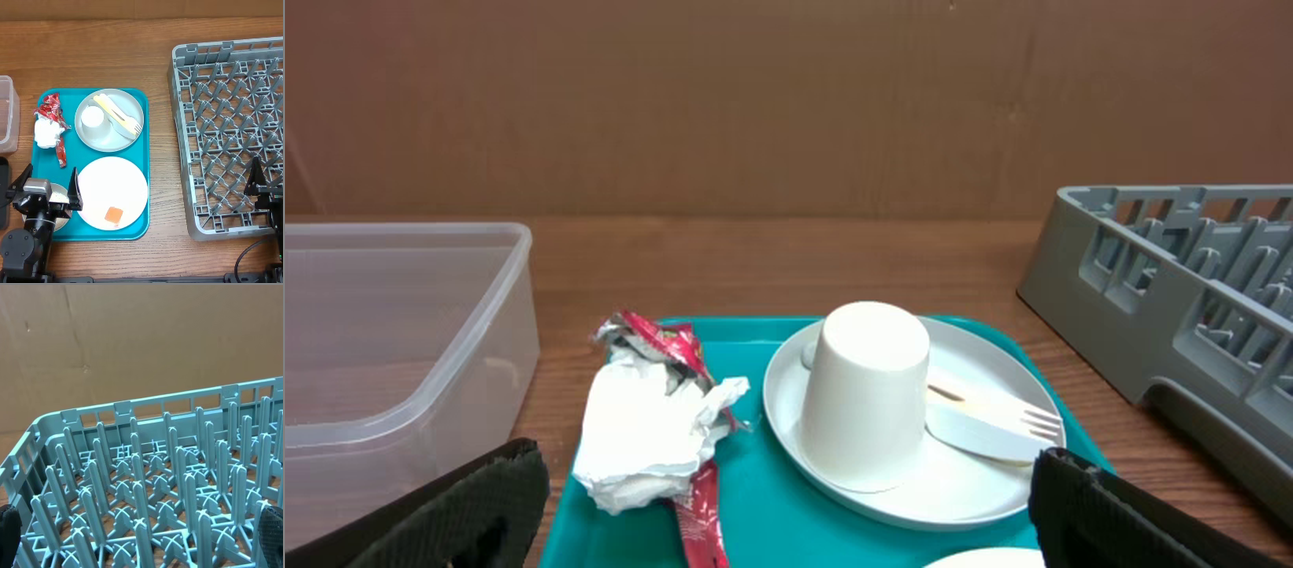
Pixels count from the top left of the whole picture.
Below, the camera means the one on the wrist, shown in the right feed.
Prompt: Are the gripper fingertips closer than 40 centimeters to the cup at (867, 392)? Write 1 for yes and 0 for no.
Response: 1

